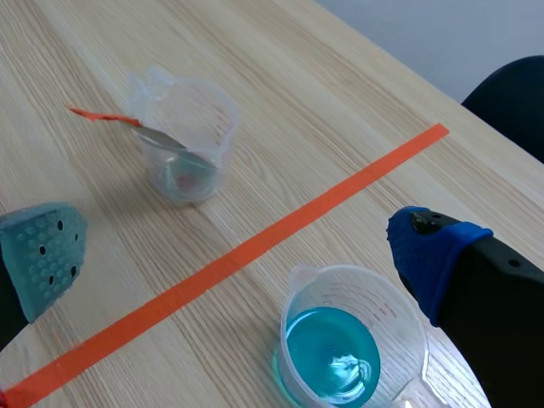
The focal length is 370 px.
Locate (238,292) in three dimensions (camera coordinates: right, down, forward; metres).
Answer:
(-0.029, 0.077, 0.325)

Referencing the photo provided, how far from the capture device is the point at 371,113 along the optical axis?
1.610 ft

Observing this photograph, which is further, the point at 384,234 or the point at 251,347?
the point at 384,234

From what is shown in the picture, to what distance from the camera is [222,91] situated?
0.480 meters

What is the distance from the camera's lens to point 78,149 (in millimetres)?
395

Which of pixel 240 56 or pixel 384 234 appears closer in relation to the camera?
pixel 384 234

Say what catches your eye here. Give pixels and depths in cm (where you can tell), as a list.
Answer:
- strip cup (186, 138)
- blue cup (352, 351): 27.5 cm

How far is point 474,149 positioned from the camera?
0.478 metres

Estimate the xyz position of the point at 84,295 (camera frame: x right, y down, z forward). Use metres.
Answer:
(-0.156, 0.076, 0.306)

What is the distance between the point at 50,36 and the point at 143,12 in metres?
0.135

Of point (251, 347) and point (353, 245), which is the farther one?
point (353, 245)

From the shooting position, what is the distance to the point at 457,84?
3.568 ft

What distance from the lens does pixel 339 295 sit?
0.275 meters

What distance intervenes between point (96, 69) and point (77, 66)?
0.024 metres

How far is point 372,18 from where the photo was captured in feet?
3.088

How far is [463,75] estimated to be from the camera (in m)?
1.062

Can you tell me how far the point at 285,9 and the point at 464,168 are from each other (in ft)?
1.265

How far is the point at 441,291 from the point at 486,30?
1097mm
